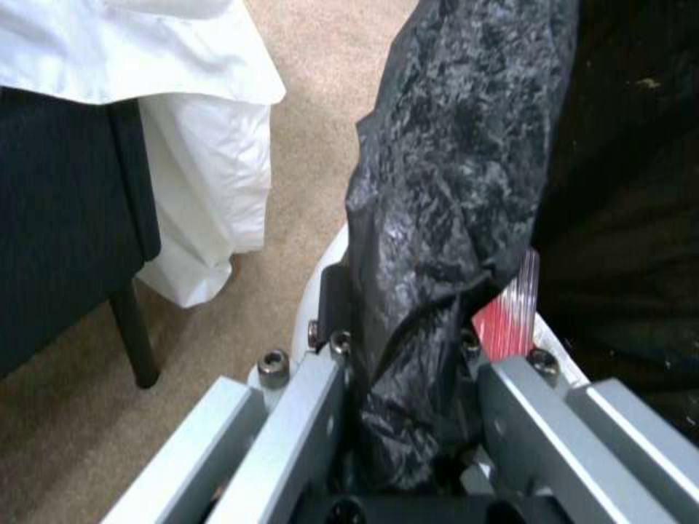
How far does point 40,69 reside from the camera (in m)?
0.17

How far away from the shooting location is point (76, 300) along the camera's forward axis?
0.867ft

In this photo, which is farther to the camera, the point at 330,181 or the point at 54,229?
the point at 330,181

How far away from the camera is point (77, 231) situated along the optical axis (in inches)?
9.33

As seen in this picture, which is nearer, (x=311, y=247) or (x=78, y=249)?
(x=78, y=249)

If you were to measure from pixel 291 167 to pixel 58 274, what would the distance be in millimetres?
479

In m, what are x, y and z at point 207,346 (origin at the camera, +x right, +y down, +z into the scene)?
(-0.191, 0.086, 0.481)

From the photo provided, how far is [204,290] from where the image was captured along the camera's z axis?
18.52 inches

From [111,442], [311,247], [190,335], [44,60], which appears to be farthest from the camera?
[311,247]

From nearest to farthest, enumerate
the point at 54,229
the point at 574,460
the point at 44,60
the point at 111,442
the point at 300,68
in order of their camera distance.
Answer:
the point at 574,460 < the point at 44,60 < the point at 54,229 < the point at 111,442 < the point at 300,68

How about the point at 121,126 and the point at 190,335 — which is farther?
the point at 190,335

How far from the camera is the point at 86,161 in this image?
218mm

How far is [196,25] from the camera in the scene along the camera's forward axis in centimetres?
19.3

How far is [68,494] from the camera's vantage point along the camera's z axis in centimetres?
36.8

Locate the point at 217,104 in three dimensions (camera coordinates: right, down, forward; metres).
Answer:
(-0.092, -0.082, 0.249)

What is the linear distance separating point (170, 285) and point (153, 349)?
0.08 meters

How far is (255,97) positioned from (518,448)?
0.23m

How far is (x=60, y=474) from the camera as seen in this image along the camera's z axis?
14.71 inches

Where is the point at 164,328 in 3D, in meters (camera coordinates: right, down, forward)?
(-0.247, 0.068, 0.477)

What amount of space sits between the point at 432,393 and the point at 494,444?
20mm

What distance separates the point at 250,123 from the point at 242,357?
0.904 feet

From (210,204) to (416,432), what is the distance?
32.7 cm

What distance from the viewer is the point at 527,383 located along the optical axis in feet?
0.28
